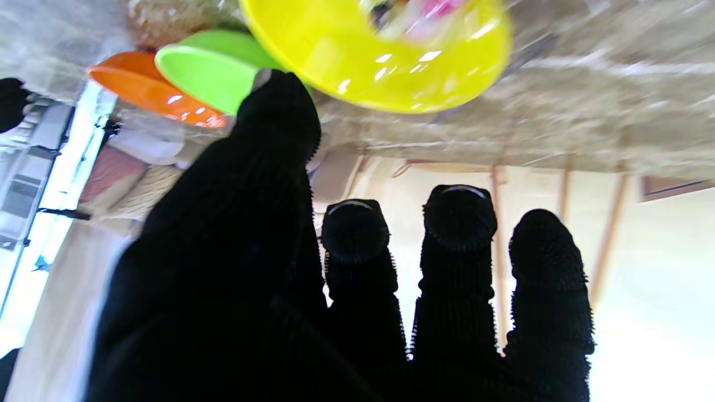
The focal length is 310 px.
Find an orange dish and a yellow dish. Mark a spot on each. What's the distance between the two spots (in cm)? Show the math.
Orange dish: at (167, 99), depth: about 41.3 cm
Yellow dish: at (398, 76), depth: about 22.4 cm
Difference in the image plane: about 29.6 cm
Depth difference = 41.3 - 22.4 = 18.9 cm
Total distance = sqrt(difference in the image plane^2 + depth difference^2) = sqrt(29.6^2 + 18.9^2) = 35.1 cm
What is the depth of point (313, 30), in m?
0.206
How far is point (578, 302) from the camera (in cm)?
9.8
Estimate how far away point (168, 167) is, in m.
0.853
